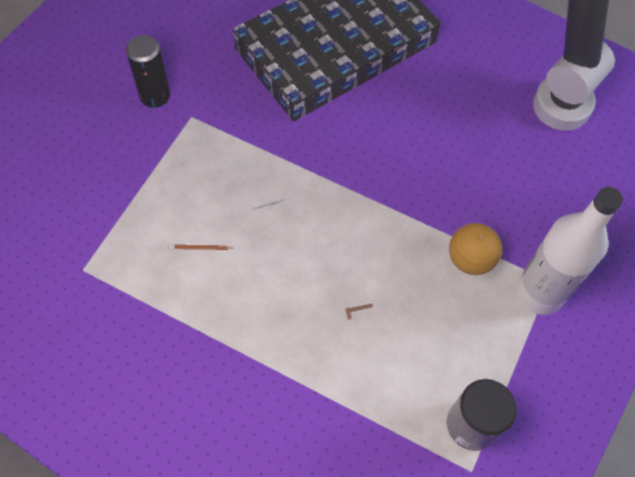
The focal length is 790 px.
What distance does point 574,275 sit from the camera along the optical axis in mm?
1070

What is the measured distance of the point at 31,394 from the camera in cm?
113.3

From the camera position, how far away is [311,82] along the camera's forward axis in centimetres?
131.4

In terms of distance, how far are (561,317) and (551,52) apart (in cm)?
50.7

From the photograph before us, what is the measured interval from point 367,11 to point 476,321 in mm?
577

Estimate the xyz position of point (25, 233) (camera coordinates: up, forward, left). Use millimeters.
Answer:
(7, 1242, 461)

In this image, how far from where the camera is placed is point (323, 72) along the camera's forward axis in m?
1.324

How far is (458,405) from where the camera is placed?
3.427 ft

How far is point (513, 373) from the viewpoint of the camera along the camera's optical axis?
116.6 centimetres

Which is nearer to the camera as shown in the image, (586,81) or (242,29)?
(586,81)

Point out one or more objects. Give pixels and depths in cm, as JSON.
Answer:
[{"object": "box", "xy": [335, 37], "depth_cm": 135.8}, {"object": "can", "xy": [148, 71], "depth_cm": 125.7}, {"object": "bottle", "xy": [567, 254], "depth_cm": 103.6}]

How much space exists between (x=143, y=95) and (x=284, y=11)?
0.289 m

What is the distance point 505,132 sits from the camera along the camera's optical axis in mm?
1349

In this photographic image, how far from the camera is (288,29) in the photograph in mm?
1362

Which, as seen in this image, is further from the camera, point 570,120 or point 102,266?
point 570,120

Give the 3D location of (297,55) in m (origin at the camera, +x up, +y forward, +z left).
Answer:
(0.311, 1.338, 0.034)

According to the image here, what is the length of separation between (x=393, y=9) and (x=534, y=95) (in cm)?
28.9
